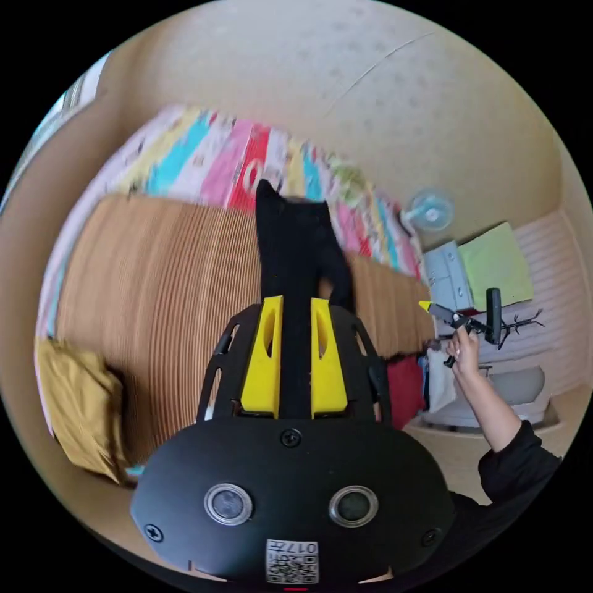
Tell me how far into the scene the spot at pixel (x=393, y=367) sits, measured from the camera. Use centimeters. 67 centimetres
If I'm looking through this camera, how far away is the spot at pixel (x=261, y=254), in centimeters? 50 centimetres
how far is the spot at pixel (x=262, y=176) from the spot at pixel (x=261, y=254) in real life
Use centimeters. 32 centimetres
